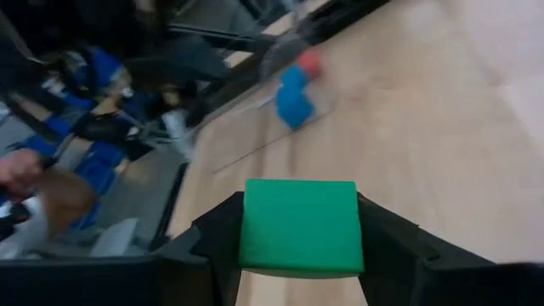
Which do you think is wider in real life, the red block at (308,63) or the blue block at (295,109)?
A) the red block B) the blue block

B

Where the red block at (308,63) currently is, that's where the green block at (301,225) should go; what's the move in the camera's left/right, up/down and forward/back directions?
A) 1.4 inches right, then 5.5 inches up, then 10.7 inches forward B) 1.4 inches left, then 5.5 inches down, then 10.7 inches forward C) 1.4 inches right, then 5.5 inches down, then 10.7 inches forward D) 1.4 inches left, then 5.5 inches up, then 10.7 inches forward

A

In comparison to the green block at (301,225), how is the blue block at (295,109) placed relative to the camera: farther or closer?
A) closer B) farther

B

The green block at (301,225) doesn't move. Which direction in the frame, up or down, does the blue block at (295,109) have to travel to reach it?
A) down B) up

A

